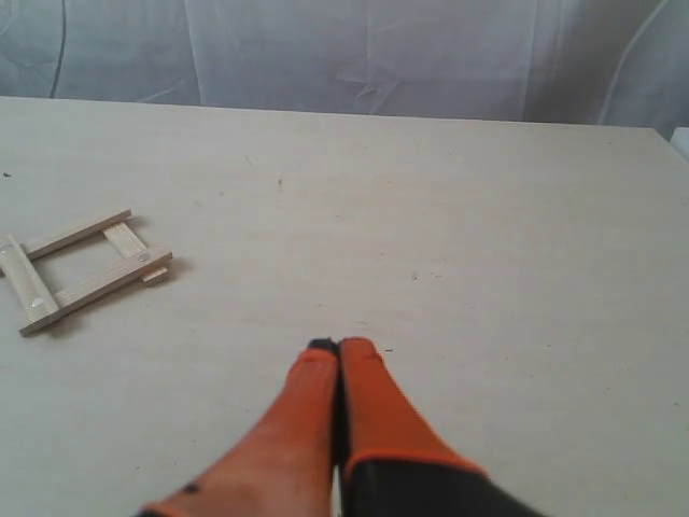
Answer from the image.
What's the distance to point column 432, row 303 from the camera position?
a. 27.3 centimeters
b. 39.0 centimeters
b
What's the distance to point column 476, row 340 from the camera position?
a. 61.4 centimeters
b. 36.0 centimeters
b
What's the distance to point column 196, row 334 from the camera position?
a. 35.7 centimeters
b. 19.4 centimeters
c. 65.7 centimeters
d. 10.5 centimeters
a
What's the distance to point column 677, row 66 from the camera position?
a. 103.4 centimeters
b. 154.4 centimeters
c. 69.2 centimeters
c
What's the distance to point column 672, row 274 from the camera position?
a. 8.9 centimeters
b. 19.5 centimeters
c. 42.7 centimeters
c
